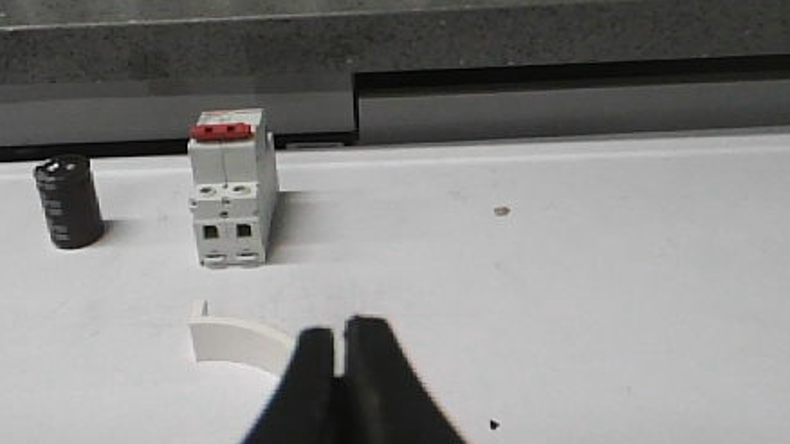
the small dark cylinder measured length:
2.1 inches
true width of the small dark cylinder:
1.1 inches
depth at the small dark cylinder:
18.9 inches
